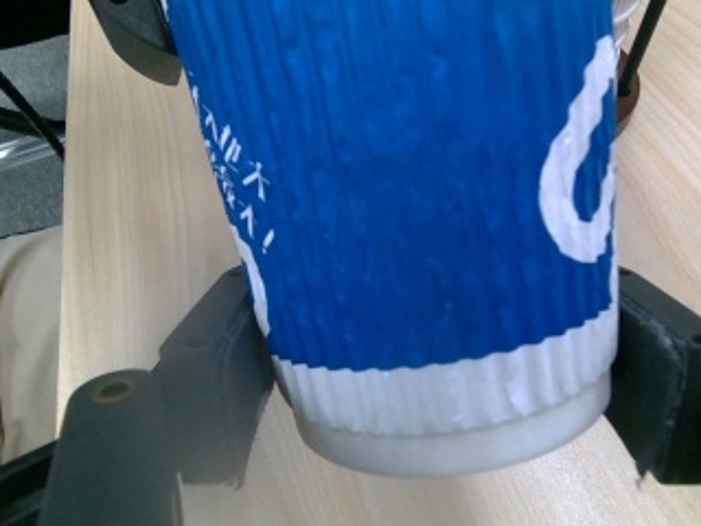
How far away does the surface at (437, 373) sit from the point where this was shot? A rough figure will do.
About 64mm

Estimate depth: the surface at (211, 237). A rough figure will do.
About 231mm

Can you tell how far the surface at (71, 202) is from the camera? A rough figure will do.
About 256mm

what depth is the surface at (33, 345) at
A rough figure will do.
About 306mm

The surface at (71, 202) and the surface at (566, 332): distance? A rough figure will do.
About 263mm

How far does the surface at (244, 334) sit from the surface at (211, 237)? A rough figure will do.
About 161mm

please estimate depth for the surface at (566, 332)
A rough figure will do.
About 65mm

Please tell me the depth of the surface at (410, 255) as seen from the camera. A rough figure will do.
About 61mm

